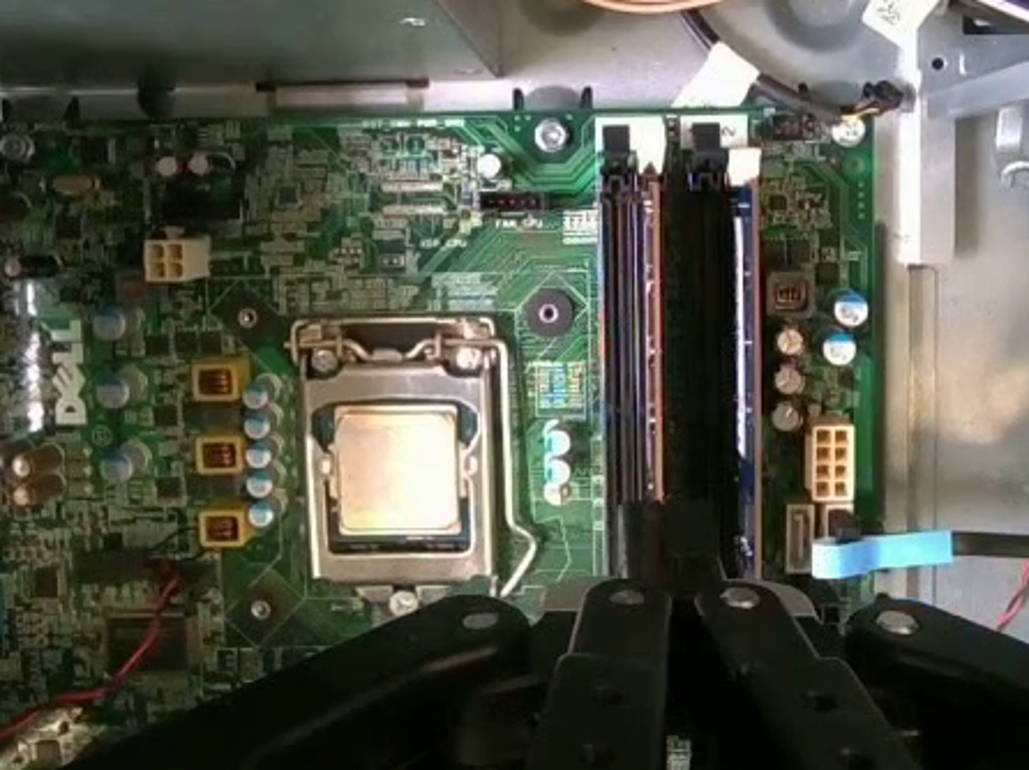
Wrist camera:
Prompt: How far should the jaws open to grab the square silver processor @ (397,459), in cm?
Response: Something like 3cm.

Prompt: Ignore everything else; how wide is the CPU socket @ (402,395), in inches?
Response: Approximately 2in.

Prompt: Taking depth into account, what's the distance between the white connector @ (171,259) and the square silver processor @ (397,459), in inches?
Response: Just about 3in.

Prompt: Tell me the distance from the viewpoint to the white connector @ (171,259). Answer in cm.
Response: 21cm, roughly.

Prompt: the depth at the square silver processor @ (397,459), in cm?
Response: Estimated at 22cm.

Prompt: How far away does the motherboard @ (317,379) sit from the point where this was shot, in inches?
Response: 9in.

